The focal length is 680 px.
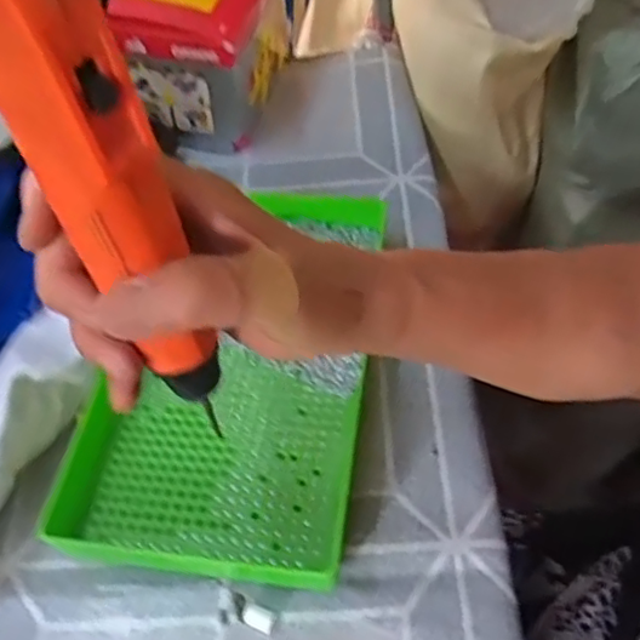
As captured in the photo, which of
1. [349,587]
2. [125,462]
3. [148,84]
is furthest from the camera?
[148,84]

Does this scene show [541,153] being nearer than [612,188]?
No

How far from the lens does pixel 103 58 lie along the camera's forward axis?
0.157 meters

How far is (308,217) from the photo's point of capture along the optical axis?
45.5 cm

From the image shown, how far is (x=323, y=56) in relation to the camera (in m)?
0.585

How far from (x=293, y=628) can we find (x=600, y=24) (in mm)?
476

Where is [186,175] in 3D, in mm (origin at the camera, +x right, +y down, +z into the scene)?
(-45, -48, 228)

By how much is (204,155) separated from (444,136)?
0.638 feet

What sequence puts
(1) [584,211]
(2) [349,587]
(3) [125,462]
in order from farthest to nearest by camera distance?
(1) [584,211] → (3) [125,462] → (2) [349,587]

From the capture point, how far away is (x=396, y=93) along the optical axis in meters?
0.552

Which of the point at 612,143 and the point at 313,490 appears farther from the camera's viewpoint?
the point at 612,143

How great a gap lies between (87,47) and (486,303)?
201mm

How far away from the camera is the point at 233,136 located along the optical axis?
520mm

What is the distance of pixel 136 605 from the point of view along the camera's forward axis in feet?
1.110

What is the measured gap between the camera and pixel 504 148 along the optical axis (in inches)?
21.60

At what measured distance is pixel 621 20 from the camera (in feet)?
1.705

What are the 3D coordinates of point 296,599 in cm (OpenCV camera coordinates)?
(-1.2, 13.7, 33.5)

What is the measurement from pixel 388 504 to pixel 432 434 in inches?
1.84

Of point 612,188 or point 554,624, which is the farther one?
point 612,188

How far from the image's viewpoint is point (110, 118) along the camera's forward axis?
164mm

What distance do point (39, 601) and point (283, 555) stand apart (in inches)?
4.91

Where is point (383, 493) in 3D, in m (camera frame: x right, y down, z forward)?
(0.034, 0.093, 0.366)

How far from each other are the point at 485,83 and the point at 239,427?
31.0 cm
